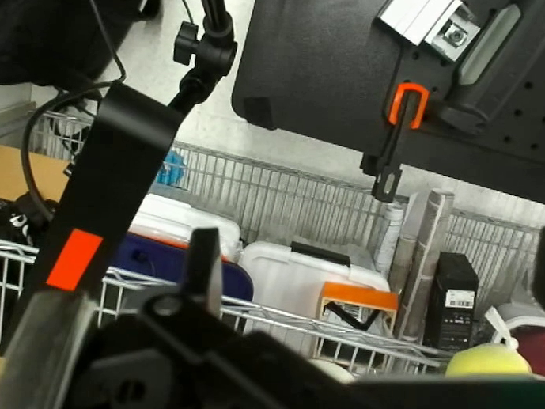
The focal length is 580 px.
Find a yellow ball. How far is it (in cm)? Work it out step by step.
Pixel: (486, 359)
Endpoints: (450, 360), (523, 358)
Size in pixels = √((523 - 450)² + (360 - 358)²) = 73 px
Physical size ≈ 7.3 cm
Depth = focal length × physical size / size in pixels = 580 × 7.3 / 73 = 58.0 cm
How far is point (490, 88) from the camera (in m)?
0.49
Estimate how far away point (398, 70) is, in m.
0.53
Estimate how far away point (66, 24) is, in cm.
103.5
